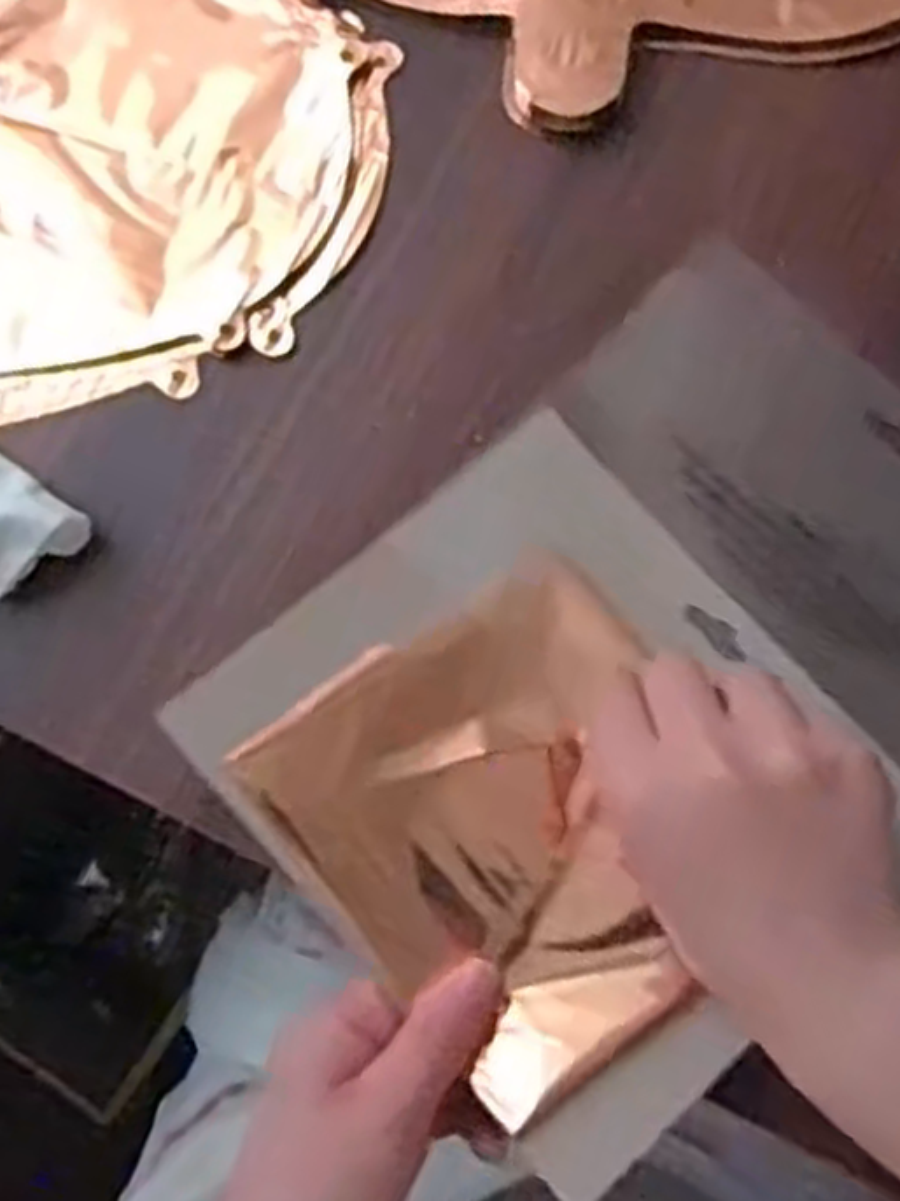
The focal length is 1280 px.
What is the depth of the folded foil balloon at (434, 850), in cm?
39.4
